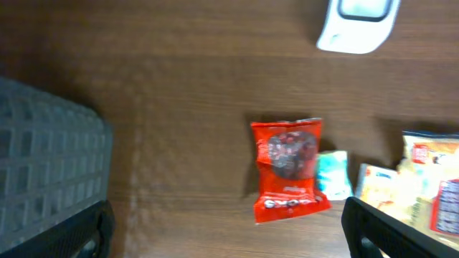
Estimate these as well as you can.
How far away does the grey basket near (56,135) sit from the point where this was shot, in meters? approx. 0.267 meters
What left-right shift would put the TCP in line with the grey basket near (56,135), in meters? left 0.202 meters
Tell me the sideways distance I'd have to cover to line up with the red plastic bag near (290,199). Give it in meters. right 0.092 meters
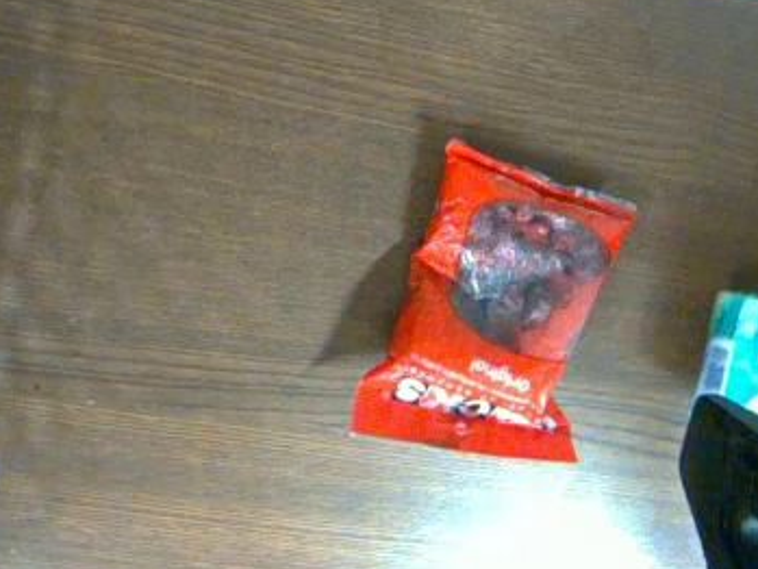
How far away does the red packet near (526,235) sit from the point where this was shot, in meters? approx. 0.370 meters
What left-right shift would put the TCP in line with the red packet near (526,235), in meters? right 0.095 meters
